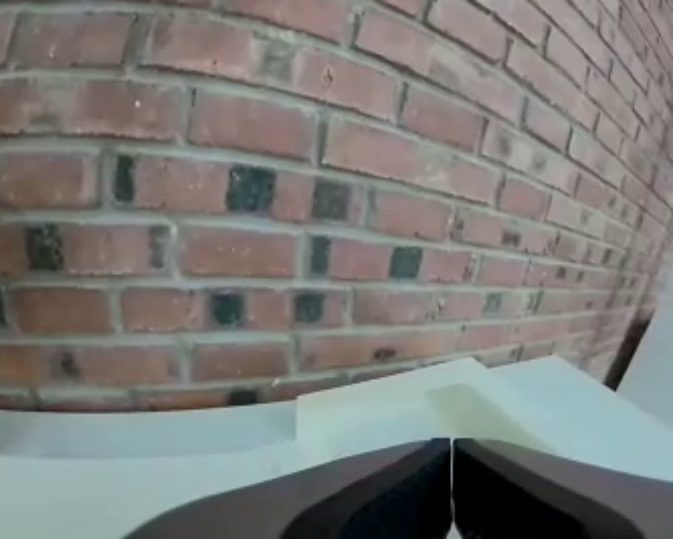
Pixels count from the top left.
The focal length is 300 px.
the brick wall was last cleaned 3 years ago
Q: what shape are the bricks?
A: they're rectangular.
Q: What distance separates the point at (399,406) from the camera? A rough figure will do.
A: 12 inches
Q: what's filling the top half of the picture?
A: it's a brick wall with reddish bricks and grey mortar.
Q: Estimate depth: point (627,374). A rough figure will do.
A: 27 inches
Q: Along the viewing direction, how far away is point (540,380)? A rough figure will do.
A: 17 inches
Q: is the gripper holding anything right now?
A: no, there's nothing visible held between its dark fingers.
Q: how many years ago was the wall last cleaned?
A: it was last cleaned 3 years ago.
